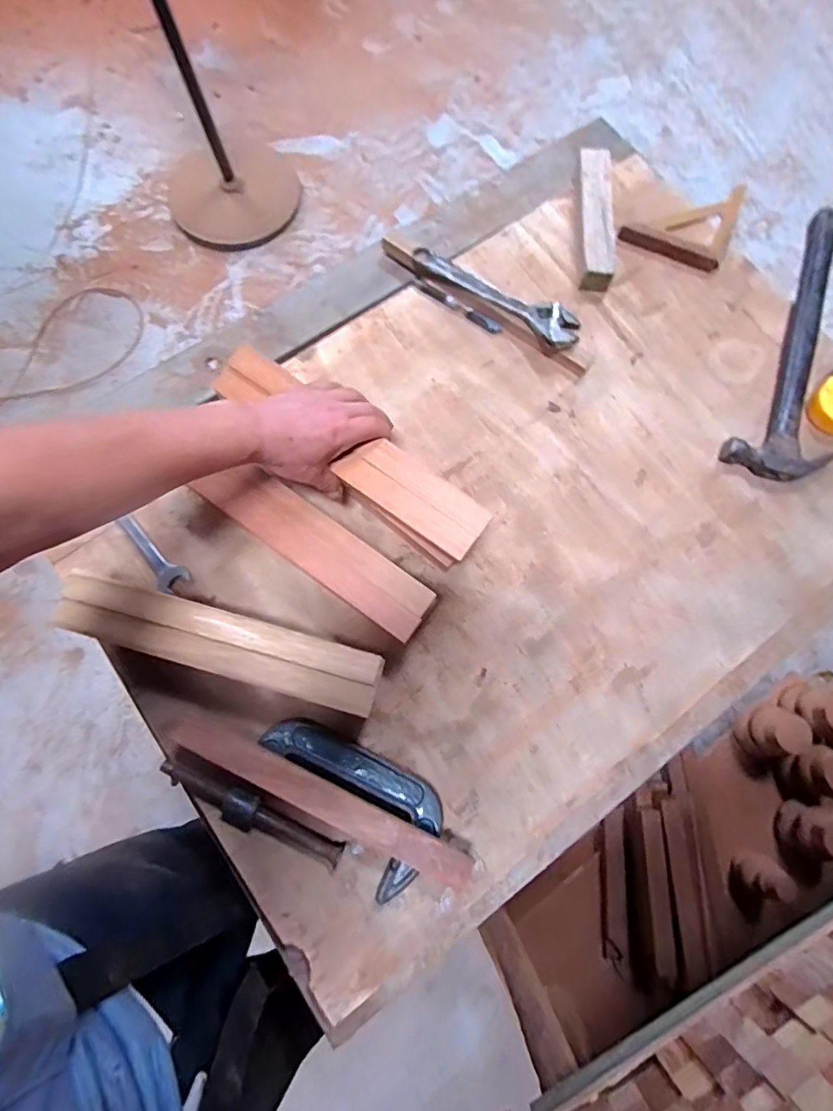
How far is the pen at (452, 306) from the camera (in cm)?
67.4
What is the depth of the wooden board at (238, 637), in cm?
50.7
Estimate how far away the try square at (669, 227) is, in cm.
70.4
